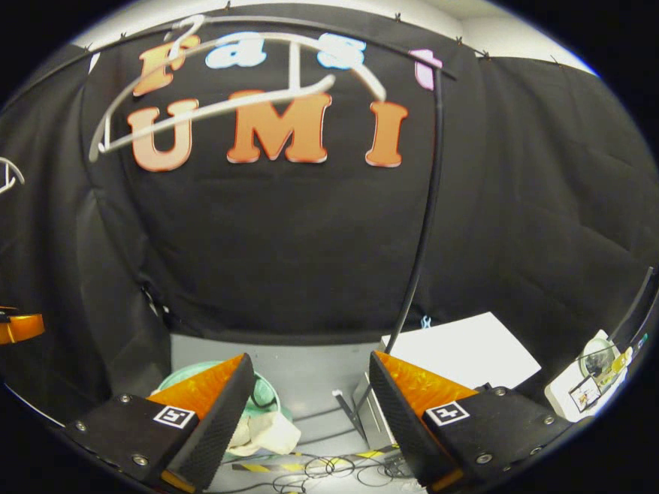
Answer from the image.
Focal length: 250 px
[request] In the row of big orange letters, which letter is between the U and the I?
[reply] M
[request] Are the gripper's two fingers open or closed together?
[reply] open
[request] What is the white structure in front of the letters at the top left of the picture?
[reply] a white clothes hanger
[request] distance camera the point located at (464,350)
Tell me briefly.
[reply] 651 mm.
